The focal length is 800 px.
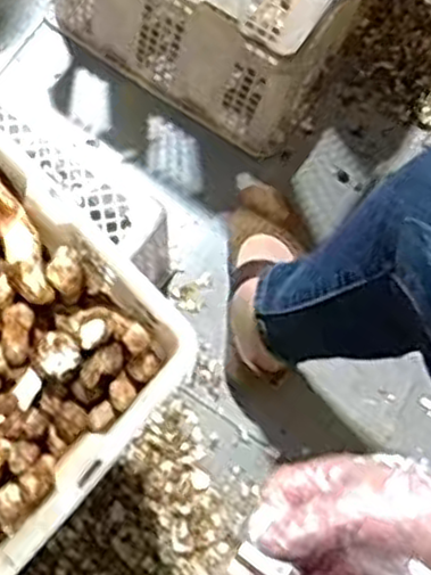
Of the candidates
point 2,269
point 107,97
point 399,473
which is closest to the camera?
point 399,473

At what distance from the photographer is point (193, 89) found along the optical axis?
97.3cm

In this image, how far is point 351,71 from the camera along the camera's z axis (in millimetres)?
1036

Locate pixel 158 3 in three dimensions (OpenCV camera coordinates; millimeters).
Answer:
(-63, -319, 866)

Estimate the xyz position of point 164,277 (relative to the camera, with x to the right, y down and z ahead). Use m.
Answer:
(-0.059, -0.014, 0.922)

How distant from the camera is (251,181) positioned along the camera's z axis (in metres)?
0.957

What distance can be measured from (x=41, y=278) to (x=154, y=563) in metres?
0.372

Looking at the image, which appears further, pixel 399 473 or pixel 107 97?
pixel 107 97

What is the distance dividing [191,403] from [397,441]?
22.5cm

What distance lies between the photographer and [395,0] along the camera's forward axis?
1076 mm

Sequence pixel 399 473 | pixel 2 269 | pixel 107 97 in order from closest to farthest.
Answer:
pixel 399 473 < pixel 2 269 < pixel 107 97

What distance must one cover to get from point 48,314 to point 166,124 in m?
0.431

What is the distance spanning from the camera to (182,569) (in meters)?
0.847

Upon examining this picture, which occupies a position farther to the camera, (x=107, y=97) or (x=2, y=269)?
(x=107, y=97)

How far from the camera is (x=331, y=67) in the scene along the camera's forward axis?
1.025m

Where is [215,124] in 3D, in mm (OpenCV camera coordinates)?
(1, -203, 988)

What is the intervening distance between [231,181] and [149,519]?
0.383 m

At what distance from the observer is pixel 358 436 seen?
913 millimetres

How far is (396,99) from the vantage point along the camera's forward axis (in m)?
1.038

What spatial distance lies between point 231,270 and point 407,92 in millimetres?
350

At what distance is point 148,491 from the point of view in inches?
33.68

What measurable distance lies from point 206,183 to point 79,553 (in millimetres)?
418
